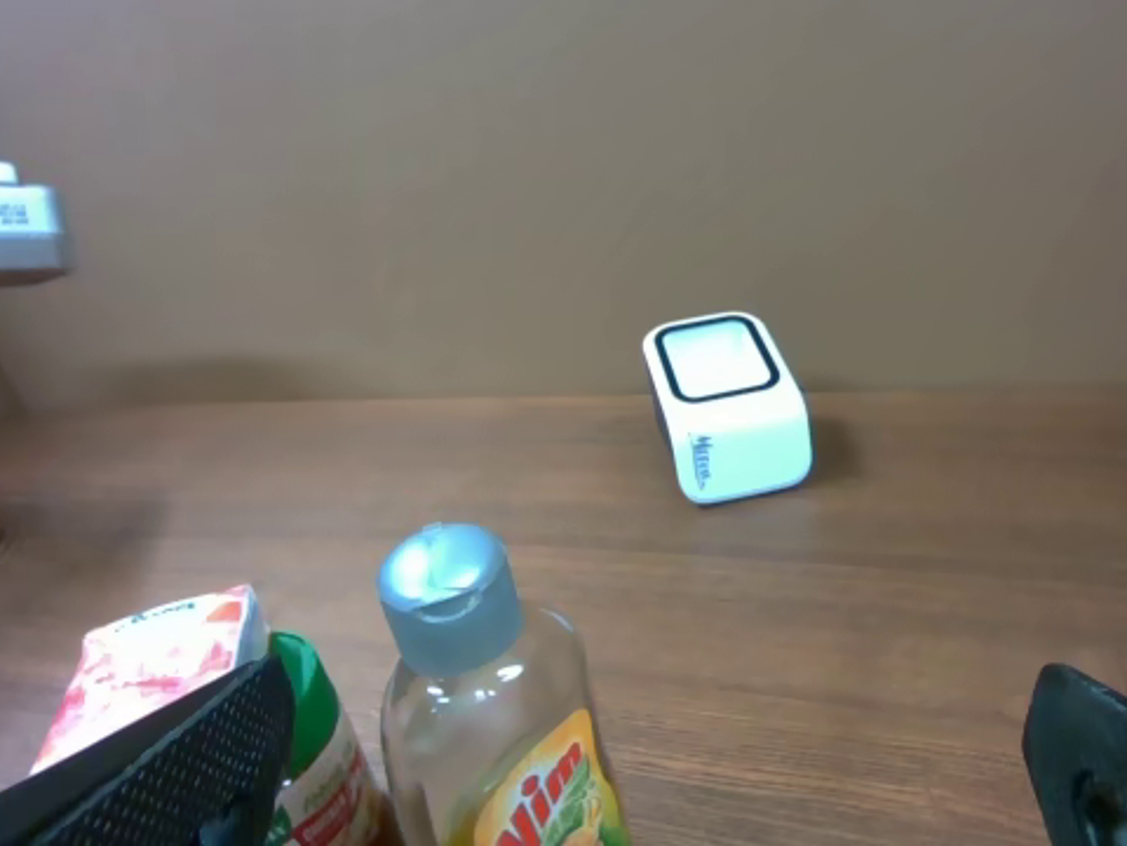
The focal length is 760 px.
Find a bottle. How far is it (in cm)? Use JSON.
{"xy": [496, 764], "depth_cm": 18.6}
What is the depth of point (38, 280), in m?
0.216
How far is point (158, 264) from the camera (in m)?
0.763
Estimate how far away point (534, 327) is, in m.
0.681
